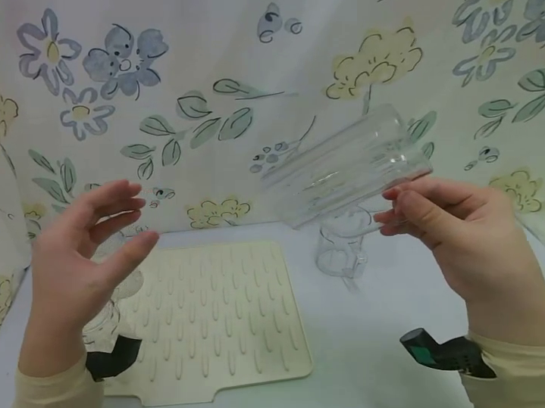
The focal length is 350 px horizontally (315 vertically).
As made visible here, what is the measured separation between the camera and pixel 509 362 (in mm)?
337

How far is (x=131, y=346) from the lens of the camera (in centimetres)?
35.2

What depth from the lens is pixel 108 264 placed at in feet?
0.89

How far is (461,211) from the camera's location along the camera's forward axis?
35.7 cm

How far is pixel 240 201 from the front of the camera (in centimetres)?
71.2

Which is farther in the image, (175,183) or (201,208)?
(201,208)

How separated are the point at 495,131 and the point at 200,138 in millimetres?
530

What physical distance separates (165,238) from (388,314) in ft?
1.49

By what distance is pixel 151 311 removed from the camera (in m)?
0.59

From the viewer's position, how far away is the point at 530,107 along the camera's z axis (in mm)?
690

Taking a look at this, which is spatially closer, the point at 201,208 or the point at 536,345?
the point at 536,345

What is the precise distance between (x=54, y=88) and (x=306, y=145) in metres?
0.41

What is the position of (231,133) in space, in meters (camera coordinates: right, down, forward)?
(-0.071, -0.132, 0.599)

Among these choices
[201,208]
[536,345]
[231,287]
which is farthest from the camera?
[201,208]

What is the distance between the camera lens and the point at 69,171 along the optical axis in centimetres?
57.9

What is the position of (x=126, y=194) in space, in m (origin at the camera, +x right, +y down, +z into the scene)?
(-0.148, -0.011, 0.343)

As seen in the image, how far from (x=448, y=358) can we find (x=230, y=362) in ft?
0.98

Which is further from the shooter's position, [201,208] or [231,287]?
[201,208]

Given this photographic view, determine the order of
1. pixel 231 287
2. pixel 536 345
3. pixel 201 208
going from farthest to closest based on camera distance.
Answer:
1. pixel 201 208
2. pixel 231 287
3. pixel 536 345

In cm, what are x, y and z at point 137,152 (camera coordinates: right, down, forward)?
(-23.3, -10.0, 59.1)

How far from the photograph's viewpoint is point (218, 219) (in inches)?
29.46

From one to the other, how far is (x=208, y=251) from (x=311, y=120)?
33.7 centimetres

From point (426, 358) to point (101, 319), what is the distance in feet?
1.25
